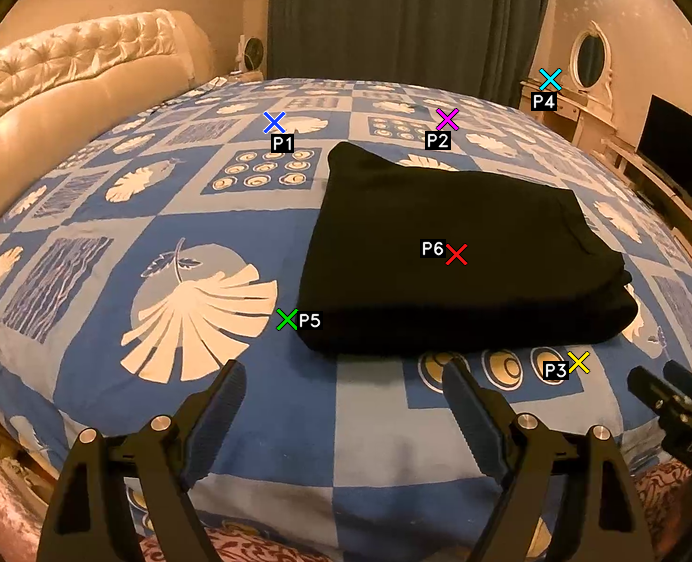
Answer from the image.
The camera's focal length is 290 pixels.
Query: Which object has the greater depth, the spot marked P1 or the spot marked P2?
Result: The more distant is the spot marked P2.
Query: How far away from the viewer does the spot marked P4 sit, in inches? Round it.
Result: Roughly 76 inches.
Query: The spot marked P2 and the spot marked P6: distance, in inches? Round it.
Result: Somewhere around 28 inches.
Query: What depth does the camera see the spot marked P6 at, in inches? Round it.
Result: About 7 inches.
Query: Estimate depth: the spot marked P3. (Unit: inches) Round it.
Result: The depth is 7 inches.
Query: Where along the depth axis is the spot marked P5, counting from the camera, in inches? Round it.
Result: The camera is 8 inches from the spot marked P5.
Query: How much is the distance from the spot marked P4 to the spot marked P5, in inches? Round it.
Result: It's about 141 inches.
